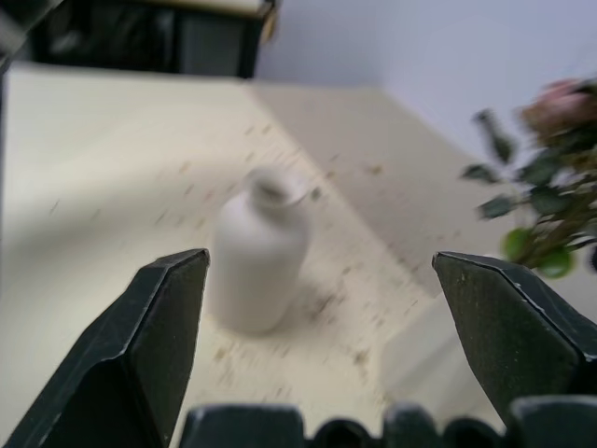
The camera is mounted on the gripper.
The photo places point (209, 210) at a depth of 44.5 cm.
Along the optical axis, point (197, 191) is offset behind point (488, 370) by 38.6 cm.
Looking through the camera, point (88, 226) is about 37.7 cm away.
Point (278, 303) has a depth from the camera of 31.1 cm.
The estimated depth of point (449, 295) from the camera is 9.8 cm.
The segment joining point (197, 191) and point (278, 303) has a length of 21.7 cm.
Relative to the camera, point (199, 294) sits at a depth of 9.5 cm.
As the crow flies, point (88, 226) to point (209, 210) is 13.0 cm.
